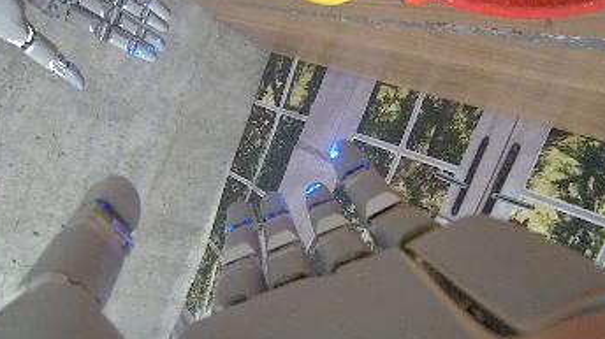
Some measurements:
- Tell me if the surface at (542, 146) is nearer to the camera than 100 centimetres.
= yes
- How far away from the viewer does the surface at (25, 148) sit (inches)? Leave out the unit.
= 30.2
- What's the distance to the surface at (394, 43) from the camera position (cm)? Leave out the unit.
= 55.9
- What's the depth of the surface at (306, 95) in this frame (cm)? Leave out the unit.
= 94.6
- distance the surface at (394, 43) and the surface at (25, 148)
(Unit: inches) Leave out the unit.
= 28.7
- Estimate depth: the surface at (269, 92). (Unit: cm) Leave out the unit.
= 104.6
